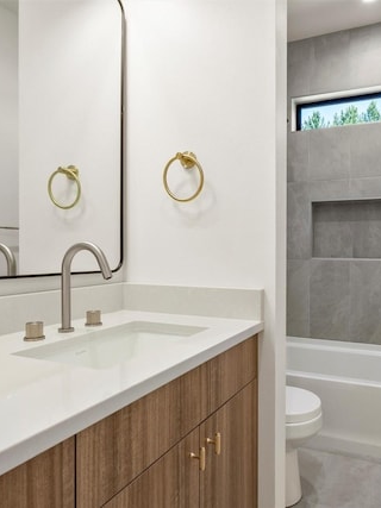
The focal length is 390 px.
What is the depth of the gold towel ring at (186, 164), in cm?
143.9
